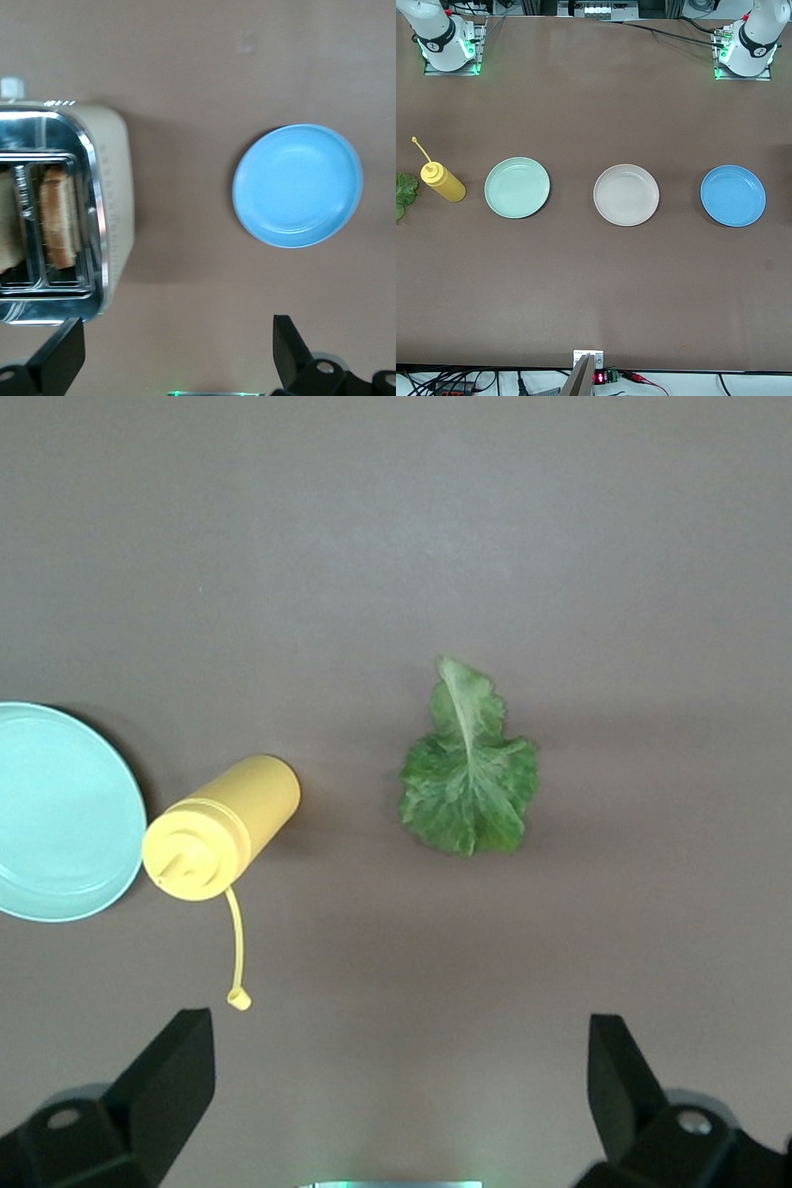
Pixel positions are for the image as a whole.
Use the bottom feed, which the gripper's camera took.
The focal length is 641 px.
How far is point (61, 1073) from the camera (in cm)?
64.8
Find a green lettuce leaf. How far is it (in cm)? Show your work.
Position in the image: (469, 771)
Edges: (446, 850), (499, 696)
Span in pixels = sqrt((499 - 446)**2 + (850 - 696)**2) = 163 px
Real span ~ 14.2 cm
Distance = focal length * real span / span in pixels = 641 * 14.2 / 163 = 55.8 cm
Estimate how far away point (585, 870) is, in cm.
57.2
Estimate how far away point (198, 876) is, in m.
0.40
